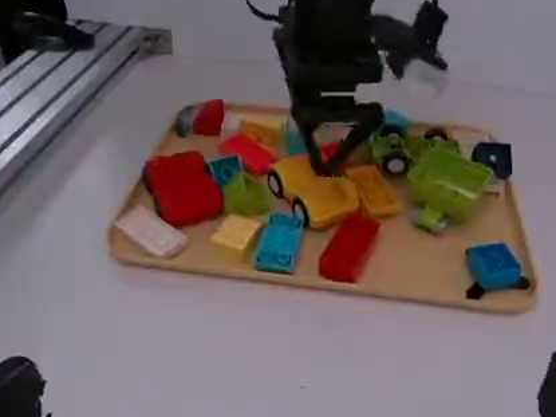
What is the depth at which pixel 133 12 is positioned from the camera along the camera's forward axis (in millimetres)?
748

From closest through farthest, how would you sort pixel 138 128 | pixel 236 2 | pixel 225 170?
1. pixel 225 170
2. pixel 138 128
3. pixel 236 2

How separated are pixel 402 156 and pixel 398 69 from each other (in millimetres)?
147

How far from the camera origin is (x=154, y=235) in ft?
1.549

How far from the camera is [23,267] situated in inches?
18.22

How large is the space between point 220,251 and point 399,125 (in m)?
0.255

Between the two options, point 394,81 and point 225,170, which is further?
point 394,81

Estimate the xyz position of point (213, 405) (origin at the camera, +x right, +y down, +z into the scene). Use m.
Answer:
(-0.045, 0.137, 0.370)

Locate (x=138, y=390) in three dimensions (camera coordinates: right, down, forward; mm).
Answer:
(-99, 129, 378)

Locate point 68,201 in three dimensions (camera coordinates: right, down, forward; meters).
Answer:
(-0.208, -0.007, 0.528)

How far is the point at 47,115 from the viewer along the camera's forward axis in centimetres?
58.0

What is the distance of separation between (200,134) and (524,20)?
1.420ft

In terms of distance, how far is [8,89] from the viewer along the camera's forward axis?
62.3cm

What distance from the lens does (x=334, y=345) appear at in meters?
0.406

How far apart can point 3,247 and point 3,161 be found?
0.091m

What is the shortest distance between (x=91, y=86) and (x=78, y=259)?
27.0 cm

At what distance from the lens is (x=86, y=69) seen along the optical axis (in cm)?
66.7

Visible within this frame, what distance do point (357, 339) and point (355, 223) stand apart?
10.7cm

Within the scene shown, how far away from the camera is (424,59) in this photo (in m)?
0.403

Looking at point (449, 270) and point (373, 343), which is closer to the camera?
point (373, 343)

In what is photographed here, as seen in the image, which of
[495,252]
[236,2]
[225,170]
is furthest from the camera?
[236,2]

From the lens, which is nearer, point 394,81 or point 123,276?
point 123,276

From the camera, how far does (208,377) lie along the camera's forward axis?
0.386m
